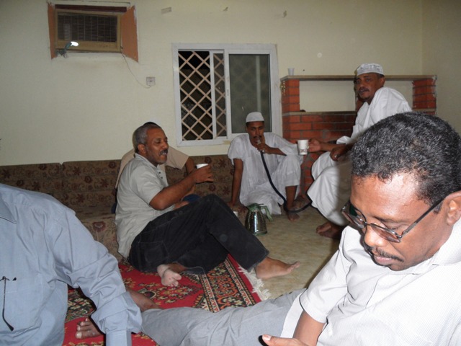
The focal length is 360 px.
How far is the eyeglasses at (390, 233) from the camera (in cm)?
60.3
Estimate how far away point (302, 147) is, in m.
2.323
